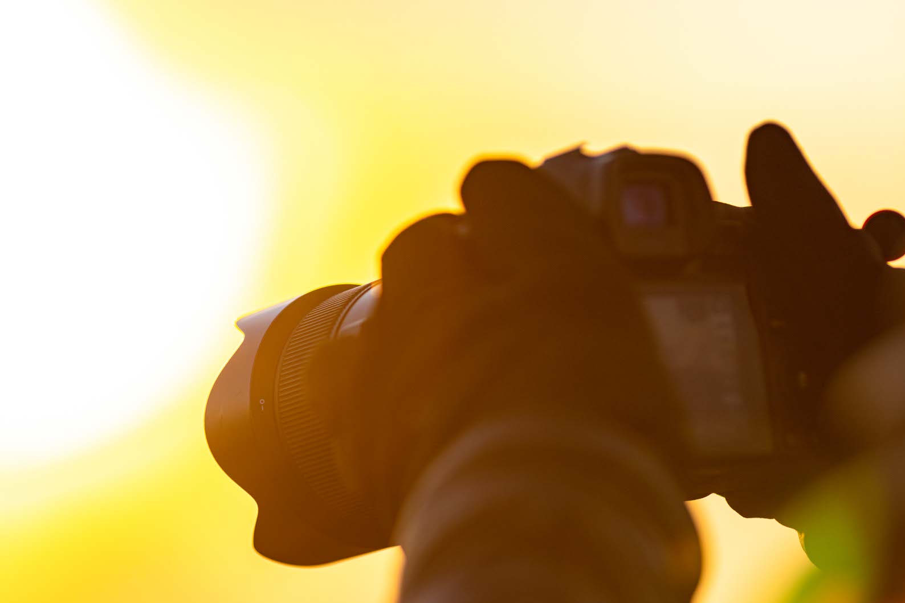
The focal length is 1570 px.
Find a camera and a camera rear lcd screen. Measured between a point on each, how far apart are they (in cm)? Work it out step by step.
Camera: at (672, 293), depth ≈ 40.4 cm
Camera rear lcd screen: at (714, 364), depth ≈ 40.5 cm
Difference across the image ≈ 2.1 cm
Depth difference = 40.5 - 40.4 = 0.1 cm
Distance = √(difference across the image² + depth difference²) = √(2.1² + 0.1²) = 2.1 cm
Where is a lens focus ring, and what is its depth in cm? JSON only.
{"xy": [303, 413], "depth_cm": 52.7}
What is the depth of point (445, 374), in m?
0.338
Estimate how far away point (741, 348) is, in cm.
40.9
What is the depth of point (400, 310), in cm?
35.5
